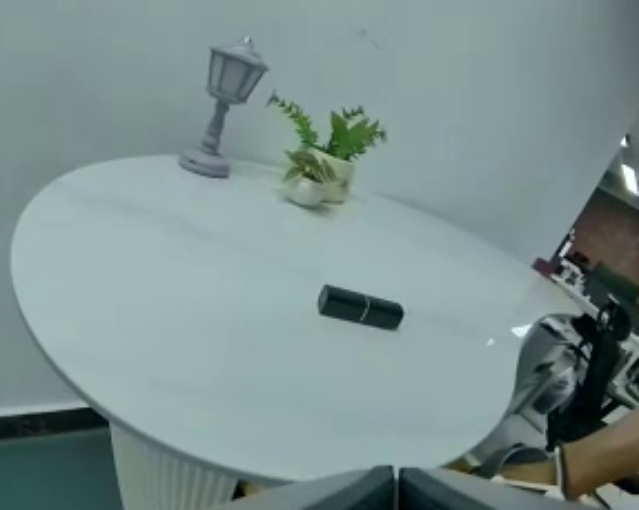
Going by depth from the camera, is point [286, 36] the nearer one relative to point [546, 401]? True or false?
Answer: True
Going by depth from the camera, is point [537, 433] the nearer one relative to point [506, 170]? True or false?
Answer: False
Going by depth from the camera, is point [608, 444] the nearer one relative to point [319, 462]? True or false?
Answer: False
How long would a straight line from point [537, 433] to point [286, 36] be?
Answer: About 260.4cm
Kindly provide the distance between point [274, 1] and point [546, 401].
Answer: About 272.6cm
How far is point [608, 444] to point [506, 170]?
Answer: About 117.1cm
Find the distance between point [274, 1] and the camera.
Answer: About 54.8cm
